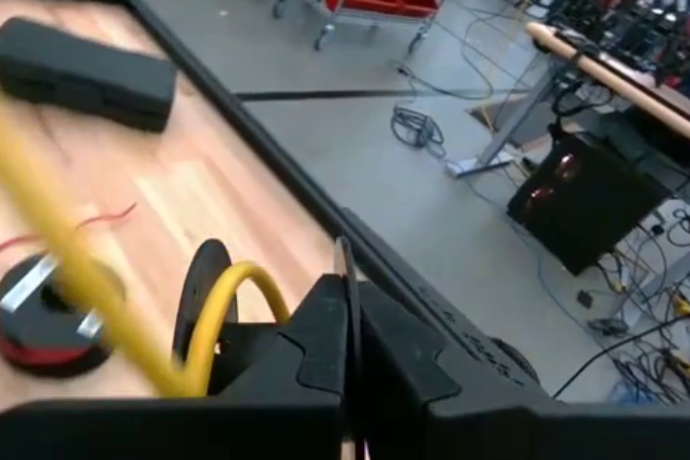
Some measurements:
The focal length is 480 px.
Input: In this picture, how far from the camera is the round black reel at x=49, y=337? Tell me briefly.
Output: Close to 24.8 cm.
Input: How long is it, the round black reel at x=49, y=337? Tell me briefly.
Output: Approximately 6.8 cm.
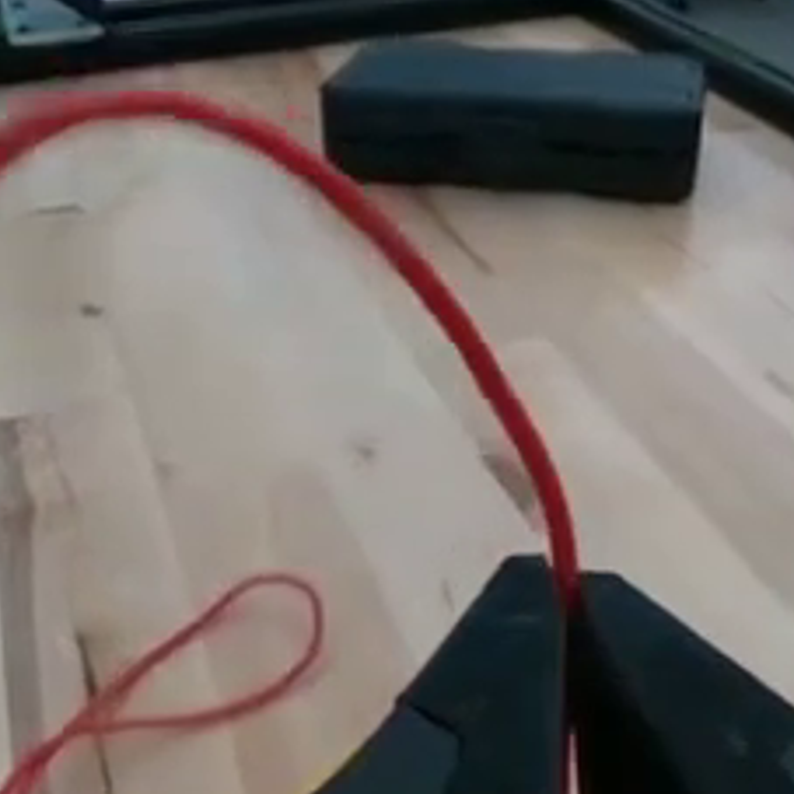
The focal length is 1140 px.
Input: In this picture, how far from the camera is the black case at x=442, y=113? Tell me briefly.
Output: Close to 46.4 cm.
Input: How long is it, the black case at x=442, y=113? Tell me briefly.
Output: Approximately 15.6 cm.
